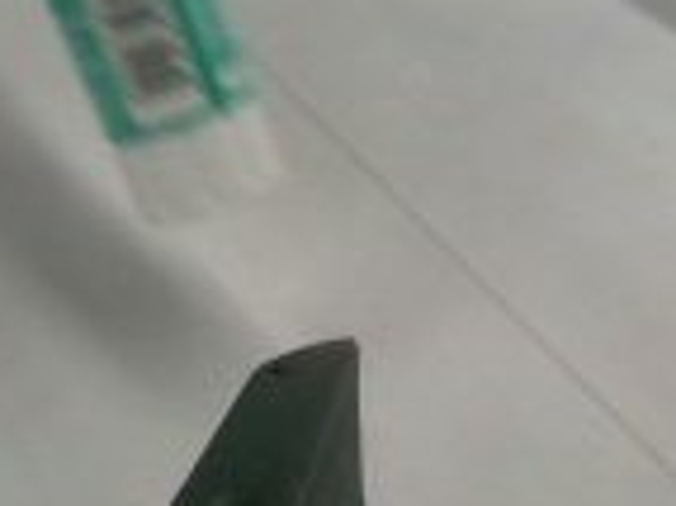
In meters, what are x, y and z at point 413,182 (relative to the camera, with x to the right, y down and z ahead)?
(0.018, -0.016, 0.235)

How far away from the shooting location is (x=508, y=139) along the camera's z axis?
0.797ft

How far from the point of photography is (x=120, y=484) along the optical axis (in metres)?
0.18

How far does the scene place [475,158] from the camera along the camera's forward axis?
23.9cm

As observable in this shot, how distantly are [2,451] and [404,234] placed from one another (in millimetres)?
90

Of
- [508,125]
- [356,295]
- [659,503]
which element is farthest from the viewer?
[508,125]

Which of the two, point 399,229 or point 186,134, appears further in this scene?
point 399,229

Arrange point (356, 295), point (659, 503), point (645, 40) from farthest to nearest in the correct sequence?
1. point (645, 40)
2. point (356, 295)
3. point (659, 503)

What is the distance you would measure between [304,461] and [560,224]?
0.502 feet

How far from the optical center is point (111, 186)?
0.794ft

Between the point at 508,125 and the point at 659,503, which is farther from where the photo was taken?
the point at 508,125

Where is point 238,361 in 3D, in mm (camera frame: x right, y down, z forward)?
(-18, 21, 202)

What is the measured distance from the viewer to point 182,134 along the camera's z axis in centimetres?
18.3

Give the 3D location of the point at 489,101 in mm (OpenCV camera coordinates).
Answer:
(38, -37, 254)

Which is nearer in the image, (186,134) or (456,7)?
(186,134)

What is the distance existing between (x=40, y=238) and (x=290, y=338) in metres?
0.06

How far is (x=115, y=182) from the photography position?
0.800 ft

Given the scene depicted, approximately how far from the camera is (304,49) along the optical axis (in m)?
0.28

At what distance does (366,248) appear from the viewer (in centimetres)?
22.1

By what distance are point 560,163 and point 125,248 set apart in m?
0.10

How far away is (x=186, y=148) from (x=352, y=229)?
5.1 centimetres

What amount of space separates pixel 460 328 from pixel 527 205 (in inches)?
1.54

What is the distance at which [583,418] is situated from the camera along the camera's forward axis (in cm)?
18.3
